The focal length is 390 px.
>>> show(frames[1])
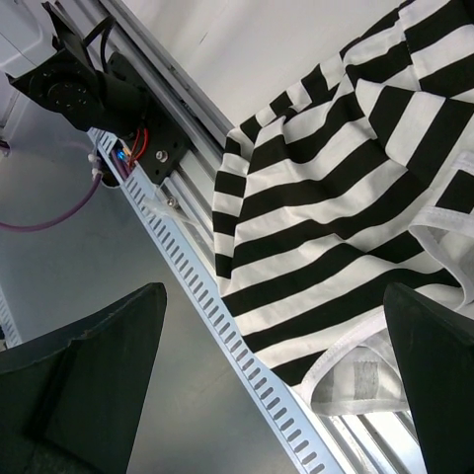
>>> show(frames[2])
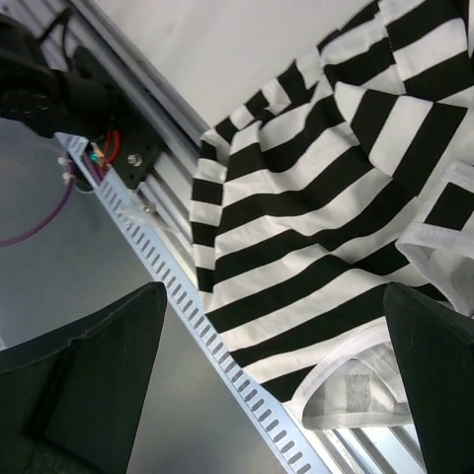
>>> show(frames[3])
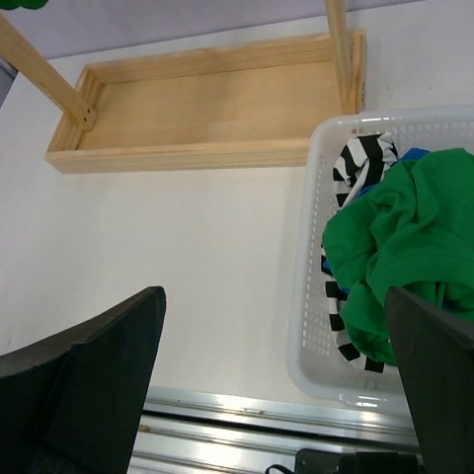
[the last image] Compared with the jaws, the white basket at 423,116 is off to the right.
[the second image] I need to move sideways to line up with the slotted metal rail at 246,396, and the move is 2.8 cm left.
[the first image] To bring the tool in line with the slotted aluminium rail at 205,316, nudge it left.
